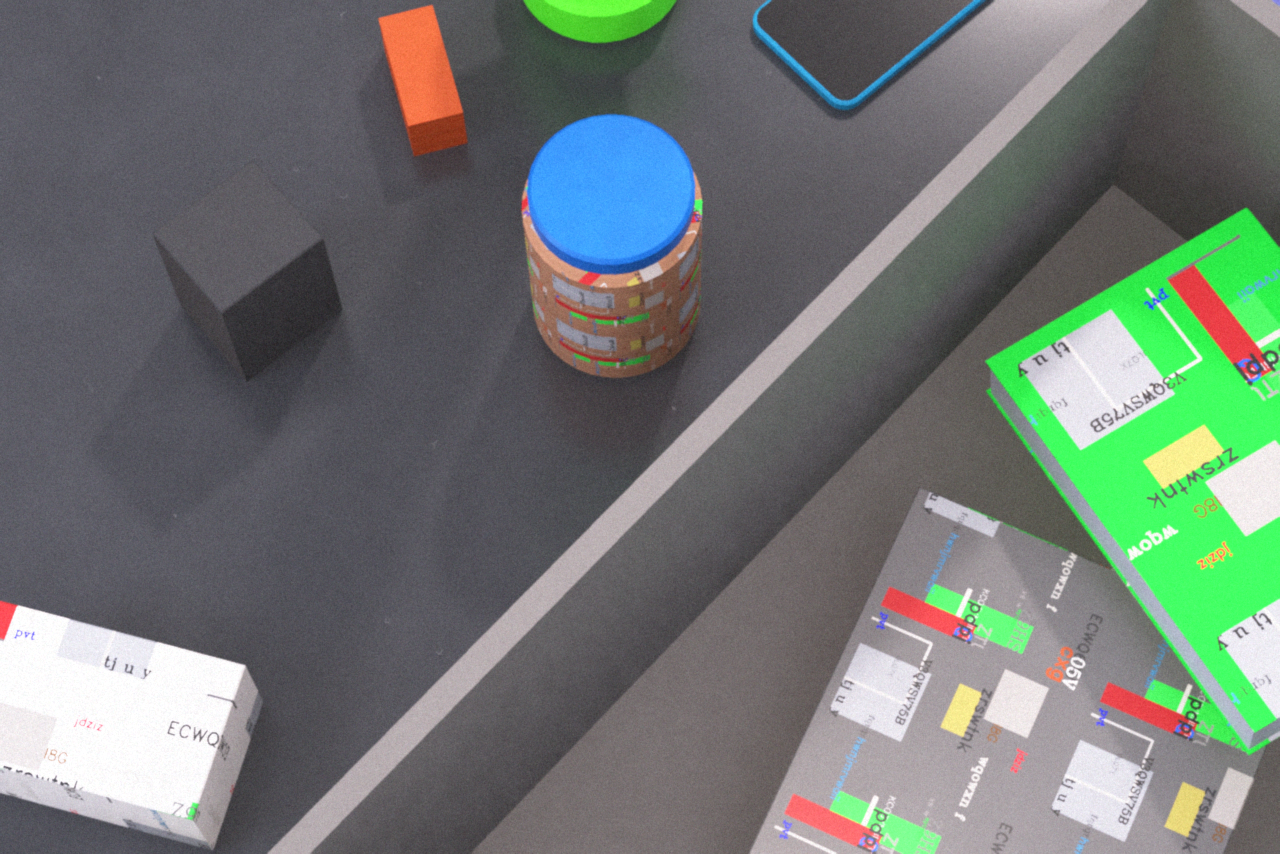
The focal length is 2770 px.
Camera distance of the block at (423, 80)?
Around 145 centimeters.
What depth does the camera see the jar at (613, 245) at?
The jar at (613, 245) sits about 130 centimeters away.
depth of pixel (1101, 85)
Pixel (1101, 85) sits about 129 centimeters away.
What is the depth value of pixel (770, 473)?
Somewhere near 129 centimeters.
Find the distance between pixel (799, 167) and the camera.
It's about 147 centimeters away.
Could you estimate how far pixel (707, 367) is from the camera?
That's 143 centimeters.
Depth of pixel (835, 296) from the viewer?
The depth is 120 centimeters.
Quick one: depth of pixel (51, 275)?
Looks like 145 centimeters.
